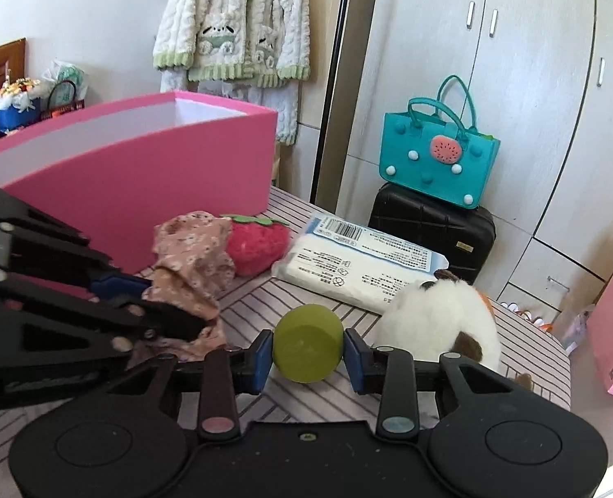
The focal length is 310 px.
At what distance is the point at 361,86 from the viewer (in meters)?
0.88

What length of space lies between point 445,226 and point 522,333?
0.52 m

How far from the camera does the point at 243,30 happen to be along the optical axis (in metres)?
0.78

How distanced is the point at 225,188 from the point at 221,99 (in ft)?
0.41

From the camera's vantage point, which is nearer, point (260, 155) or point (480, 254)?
point (260, 155)

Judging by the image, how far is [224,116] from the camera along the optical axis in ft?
0.99

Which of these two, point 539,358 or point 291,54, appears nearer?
point 539,358

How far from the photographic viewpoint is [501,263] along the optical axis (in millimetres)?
844

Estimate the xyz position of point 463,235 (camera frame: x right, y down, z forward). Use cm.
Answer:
(38.8, -3.9, 68.8)

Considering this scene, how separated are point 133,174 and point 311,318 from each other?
0.15m

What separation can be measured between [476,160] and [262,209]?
585 mm

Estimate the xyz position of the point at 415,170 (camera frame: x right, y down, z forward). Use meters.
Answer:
(0.279, -0.205, 0.736)

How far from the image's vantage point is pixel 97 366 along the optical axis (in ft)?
0.23

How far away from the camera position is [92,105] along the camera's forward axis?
3.337 feet

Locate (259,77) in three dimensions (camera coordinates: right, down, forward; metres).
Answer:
(-0.159, -0.593, 0.928)

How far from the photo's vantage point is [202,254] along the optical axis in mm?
134

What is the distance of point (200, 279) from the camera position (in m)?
0.14

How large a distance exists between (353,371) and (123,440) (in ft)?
0.31

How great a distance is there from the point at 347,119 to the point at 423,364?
117.9cm

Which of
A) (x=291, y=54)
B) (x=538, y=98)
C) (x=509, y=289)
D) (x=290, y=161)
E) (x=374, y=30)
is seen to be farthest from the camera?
(x=290, y=161)

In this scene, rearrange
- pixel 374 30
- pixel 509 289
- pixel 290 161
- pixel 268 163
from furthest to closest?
pixel 290 161, pixel 509 289, pixel 374 30, pixel 268 163

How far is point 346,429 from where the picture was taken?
5.8 cm

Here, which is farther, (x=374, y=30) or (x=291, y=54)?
(x=291, y=54)
